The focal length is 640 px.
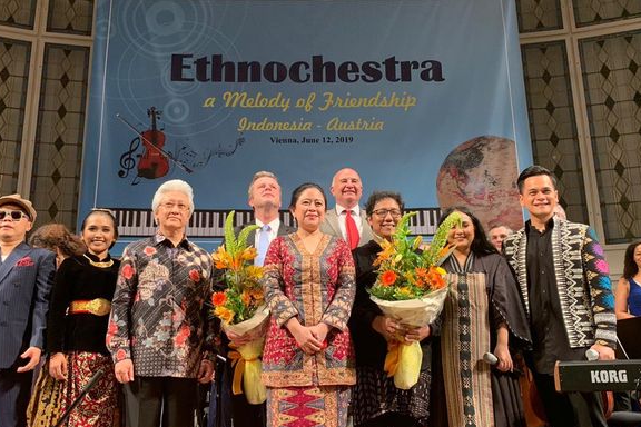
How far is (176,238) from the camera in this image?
277 centimetres

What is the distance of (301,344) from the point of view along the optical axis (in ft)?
7.91

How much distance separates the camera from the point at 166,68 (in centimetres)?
594

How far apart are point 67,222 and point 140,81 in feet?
9.45

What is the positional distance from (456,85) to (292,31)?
1.64 meters

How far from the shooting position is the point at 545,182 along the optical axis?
9.26 ft

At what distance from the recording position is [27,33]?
324 inches

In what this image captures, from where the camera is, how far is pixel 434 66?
6.00 m

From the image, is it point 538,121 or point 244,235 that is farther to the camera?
point 538,121

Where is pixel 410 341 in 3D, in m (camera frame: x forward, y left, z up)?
(2.45, -0.35, -0.50)

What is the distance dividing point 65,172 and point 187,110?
9.75 feet

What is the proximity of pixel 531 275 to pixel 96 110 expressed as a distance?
428cm

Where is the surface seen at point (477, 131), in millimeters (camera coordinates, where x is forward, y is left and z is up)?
(5742, -1414, 734)

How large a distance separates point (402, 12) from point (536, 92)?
314cm

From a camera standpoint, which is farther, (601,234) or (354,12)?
(601,234)

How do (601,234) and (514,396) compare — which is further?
(601,234)

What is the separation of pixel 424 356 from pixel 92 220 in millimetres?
1654

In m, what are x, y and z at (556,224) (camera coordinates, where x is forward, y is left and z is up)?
(2.87, -1.06, -0.05)

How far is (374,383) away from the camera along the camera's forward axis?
264cm

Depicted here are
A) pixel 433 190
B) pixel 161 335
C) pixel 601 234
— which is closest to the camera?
pixel 161 335

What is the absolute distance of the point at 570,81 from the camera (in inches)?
332

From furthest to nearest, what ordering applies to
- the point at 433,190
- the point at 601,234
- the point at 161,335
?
the point at 601,234, the point at 433,190, the point at 161,335

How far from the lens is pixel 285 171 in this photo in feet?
19.1
